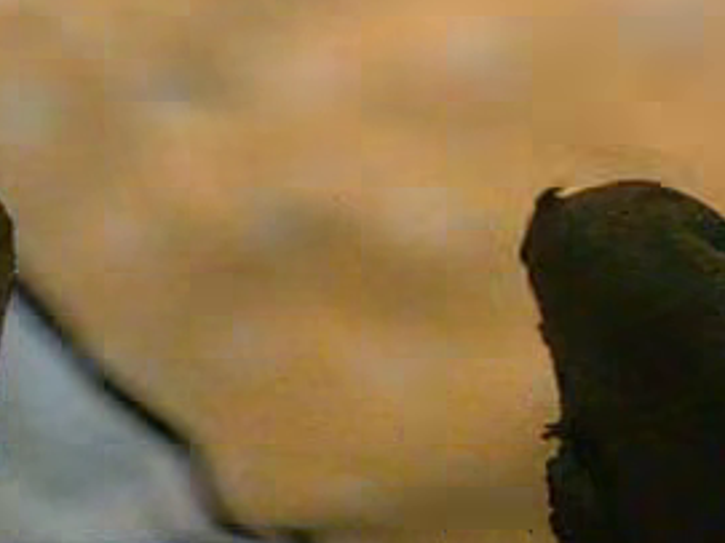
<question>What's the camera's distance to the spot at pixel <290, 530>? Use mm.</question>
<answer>Around 205mm</answer>
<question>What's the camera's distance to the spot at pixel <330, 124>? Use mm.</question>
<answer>Around 173mm</answer>
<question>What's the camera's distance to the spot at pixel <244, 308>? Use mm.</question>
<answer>Around 184mm</answer>
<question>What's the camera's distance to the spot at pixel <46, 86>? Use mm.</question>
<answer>Around 184mm</answer>
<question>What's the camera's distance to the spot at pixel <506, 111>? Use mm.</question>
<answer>Around 163mm</answer>
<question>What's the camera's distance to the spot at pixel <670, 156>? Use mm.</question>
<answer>Around 153mm</answer>
